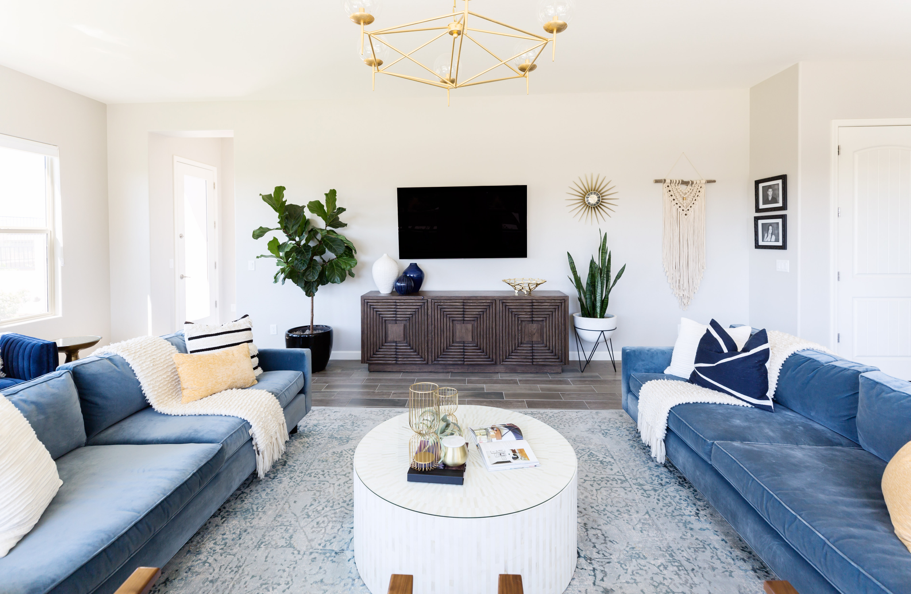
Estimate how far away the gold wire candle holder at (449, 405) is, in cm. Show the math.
Edge pixels: (450, 387), (451, 421)
Actual size ≈ 14.7 cm
Size in the image = sqrt((451 - 450)^2 + (421 - 387)^2) = 34 px
Focal length ≈ 480 px
Distance from the camera = focal length * actual size / size in the image = 480 * 14.7 / 34 = 207.5 cm
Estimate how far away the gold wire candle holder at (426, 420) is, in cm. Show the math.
Edge pixels: (423, 382), (425, 470)
Actual size ≈ 35.4 cm
Size in the image = sqrt((425 - 423)^2 + (470 - 382)^2) = 88 px
Distance from the camera = focal length * actual size / size in the image = 480 * 35.4 / 88 = 193.1 cm
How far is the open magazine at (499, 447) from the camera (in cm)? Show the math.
Edge pixels: (468, 428), (539, 465)
Actual size ≈ 32.5 cm
Size in the image = sqrt((539 - 468)^2 + (465 - 428)^2) = 80 px
Distance from the camera = focal length * actual size / size in the image = 480 * 32.5 / 80 = 195.0 cm
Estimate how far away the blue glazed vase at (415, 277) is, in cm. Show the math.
Edge pixels: (408, 266), (419, 290)
Actual size ≈ 26.4 cm
Size in the image = sqrt((419 - 408)^2 + (290 - 266)^2) = 26 px
Distance from the camera = focal length * actual size / size in the image = 480 * 26.4 / 26 = 487.4 cm
